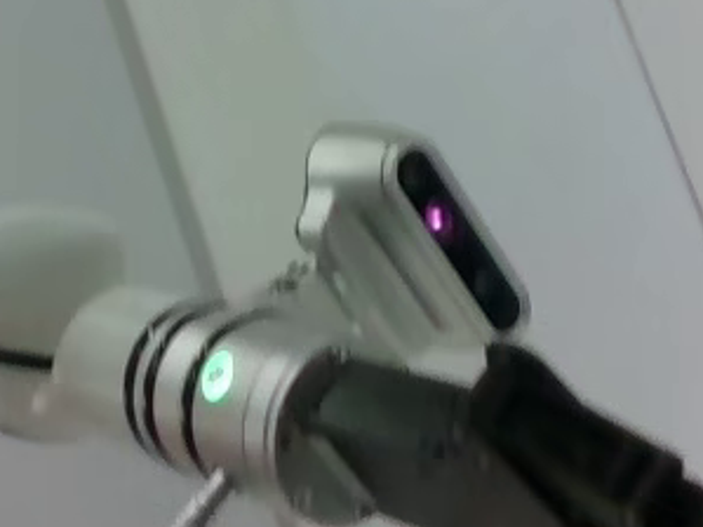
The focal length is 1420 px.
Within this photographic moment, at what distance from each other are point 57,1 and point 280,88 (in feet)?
1.374

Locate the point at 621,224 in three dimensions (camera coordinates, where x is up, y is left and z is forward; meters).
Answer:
(0.023, -0.156, 0.842)

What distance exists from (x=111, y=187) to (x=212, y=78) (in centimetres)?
22.2

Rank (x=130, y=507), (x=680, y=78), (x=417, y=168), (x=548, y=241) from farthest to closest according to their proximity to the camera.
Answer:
(x=130, y=507)
(x=548, y=241)
(x=680, y=78)
(x=417, y=168)

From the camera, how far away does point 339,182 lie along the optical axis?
460 mm

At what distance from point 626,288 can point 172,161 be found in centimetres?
74.9

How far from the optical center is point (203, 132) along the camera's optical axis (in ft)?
4.610

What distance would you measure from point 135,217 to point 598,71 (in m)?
0.781

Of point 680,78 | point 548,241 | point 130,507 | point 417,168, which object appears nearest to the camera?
point 417,168

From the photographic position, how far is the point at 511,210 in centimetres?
93.4

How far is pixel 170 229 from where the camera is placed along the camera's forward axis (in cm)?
150.8

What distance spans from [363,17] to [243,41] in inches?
10.09

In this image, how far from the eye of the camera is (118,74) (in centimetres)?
151.3

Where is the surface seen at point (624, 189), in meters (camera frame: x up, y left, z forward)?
(0.043, -0.155, 0.830)

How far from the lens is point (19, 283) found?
1.719 ft

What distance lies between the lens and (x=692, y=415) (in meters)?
0.847

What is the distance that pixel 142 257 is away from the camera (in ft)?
4.916

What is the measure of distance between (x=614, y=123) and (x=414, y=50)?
0.642 feet

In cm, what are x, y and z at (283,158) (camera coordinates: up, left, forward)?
(9.2, 6.0, 124.8)

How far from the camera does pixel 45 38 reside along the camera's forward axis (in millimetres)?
1502

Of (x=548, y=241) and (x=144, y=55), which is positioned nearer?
(x=548, y=241)

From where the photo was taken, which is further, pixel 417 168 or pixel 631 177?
pixel 631 177

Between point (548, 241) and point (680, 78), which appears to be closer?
point (680, 78)
